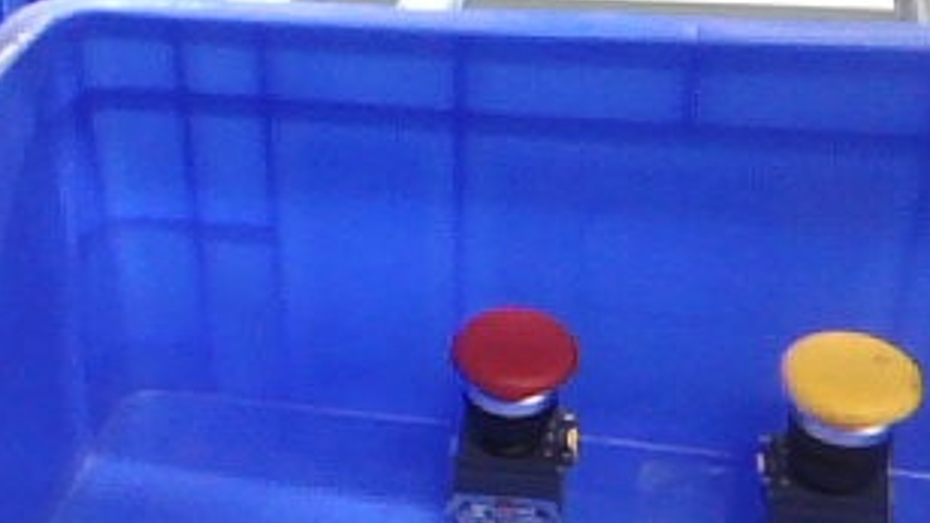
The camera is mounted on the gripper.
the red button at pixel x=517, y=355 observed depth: 42.3 centimeters
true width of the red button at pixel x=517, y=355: 3.5 centimeters
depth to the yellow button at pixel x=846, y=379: 40.3 centimeters
